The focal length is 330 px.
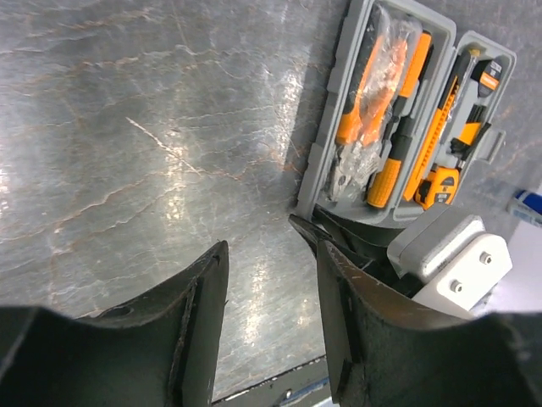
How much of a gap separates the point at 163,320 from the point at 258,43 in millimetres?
214

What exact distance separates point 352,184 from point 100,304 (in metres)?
0.239

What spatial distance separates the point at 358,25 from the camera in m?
0.243

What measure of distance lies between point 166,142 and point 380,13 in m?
0.184

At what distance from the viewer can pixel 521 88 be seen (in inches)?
17.57

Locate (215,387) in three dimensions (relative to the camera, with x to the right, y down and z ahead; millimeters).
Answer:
(-70, 212, 381)

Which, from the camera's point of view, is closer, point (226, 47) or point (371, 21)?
point (226, 47)

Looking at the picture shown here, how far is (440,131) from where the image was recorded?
0.357m

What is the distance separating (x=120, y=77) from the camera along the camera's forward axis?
196mm

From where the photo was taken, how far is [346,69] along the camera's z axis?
0.825 feet

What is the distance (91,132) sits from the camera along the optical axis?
7.89 inches

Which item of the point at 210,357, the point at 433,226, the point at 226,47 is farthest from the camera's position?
the point at 226,47

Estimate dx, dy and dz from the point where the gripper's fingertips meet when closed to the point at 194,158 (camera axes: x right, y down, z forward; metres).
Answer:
(-0.058, -0.054, 0.094)

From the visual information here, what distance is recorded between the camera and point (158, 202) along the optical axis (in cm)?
24.4

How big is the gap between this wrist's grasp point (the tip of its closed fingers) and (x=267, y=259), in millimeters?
187

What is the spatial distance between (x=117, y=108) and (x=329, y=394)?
0.542 metres

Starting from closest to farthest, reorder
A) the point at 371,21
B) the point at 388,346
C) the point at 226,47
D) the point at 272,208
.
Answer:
the point at 388,346, the point at 226,47, the point at 371,21, the point at 272,208

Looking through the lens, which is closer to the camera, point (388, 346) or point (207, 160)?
point (388, 346)

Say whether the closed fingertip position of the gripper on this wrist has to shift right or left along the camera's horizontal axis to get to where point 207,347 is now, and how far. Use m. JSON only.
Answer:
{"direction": "left", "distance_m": 0.019}

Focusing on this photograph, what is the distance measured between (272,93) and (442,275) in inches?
6.93

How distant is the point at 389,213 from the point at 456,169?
0.113 m

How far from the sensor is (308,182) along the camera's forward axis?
0.981 feet

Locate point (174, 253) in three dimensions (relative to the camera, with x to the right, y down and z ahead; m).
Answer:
(-0.083, 0.040, 0.271)

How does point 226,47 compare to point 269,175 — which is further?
point 269,175

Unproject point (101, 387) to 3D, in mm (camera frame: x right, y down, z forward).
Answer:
(-25, 26, 47)

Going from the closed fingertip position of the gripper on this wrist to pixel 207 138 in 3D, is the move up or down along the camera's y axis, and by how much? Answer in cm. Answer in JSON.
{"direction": "up", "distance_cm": 6.8}

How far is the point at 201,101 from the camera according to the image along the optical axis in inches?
8.96
